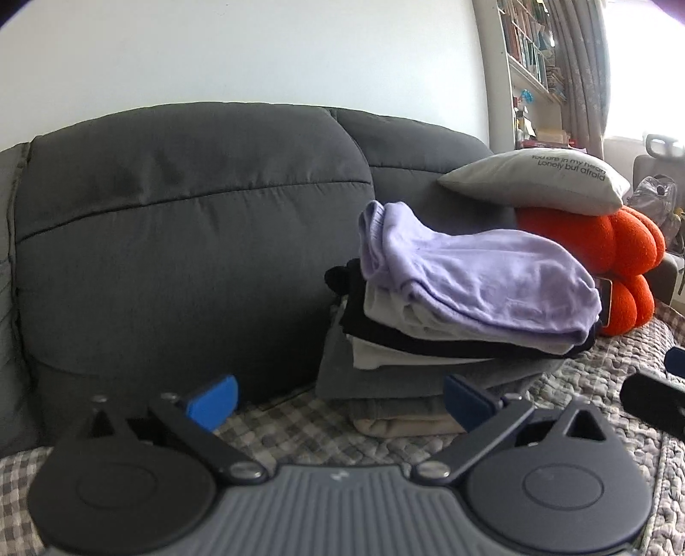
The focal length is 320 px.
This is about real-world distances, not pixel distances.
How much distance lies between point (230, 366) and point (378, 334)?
0.665 feet

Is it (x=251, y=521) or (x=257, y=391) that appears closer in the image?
(x=251, y=521)

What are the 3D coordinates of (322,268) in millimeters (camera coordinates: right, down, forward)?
(-23, -44, 422)

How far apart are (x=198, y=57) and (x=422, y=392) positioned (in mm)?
731

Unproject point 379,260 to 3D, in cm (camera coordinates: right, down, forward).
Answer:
(2.8, -2.9, 22.3)

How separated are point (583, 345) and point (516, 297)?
0.090 m

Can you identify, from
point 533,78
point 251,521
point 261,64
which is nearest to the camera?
point 251,521

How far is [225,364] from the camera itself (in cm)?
35.0

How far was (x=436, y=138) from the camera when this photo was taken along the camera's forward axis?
2.231 feet

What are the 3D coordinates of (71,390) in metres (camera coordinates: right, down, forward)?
(-0.318, 0.106, 0.269)

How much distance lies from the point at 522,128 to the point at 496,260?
4.437ft

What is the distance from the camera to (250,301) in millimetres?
367

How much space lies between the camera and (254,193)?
0.408 meters

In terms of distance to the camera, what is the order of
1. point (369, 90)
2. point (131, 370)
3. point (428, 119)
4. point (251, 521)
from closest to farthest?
1. point (251, 521)
2. point (131, 370)
3. point (369, 90)
4. point (428, 119)

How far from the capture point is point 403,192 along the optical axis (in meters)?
0.591

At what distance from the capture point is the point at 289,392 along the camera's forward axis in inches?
15.68

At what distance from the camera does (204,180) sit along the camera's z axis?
380 mm

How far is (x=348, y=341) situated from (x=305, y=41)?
2.470 ft

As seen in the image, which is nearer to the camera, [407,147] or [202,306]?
[202,306]

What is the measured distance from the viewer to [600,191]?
1.235 feet

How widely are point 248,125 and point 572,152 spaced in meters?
0.576

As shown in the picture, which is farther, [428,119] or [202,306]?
[428,119]

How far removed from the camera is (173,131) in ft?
1.206
